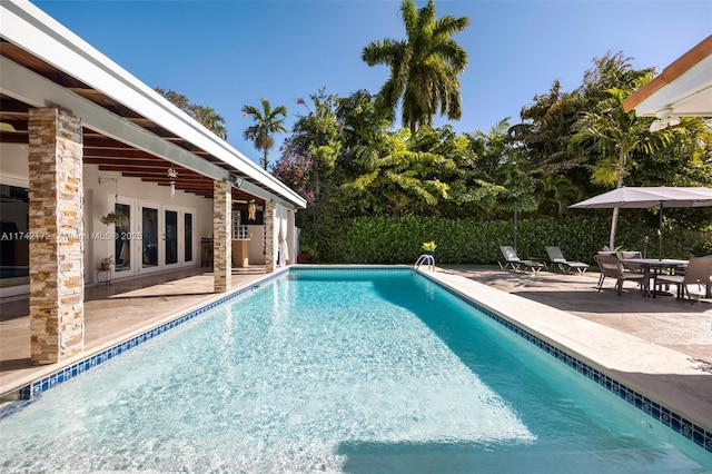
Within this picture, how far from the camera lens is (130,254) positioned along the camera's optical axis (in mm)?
10445

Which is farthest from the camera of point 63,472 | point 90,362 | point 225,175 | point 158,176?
point 158,176

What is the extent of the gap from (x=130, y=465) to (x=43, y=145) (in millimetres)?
3043

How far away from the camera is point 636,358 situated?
3799 mm

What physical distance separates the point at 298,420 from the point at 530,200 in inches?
593

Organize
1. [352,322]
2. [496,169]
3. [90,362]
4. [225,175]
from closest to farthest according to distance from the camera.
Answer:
[90,362]
[352,322]
[225,175]
[496,169]

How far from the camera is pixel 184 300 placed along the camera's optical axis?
6977mm

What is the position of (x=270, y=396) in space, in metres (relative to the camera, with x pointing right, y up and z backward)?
(-0.85, -1.60, -3.66)

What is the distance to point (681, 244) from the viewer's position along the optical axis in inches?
541

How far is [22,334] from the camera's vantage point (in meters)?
4.48

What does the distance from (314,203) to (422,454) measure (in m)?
14.3

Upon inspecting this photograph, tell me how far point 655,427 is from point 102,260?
35.3 feet

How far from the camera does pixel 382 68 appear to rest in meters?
18.7

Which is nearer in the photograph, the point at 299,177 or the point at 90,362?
the point at 90,362

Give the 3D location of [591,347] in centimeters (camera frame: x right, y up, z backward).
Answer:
(268, -126, -416)

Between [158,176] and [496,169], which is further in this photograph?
[496,169]

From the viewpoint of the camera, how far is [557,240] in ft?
49.2

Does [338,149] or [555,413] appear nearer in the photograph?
[555,413]

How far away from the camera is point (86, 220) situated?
28.9ft

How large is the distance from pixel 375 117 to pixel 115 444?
16.7 meters

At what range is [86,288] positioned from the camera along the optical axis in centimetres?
821

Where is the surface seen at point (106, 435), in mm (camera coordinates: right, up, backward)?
(-2000, -1590, -2922)

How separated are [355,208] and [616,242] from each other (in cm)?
1062
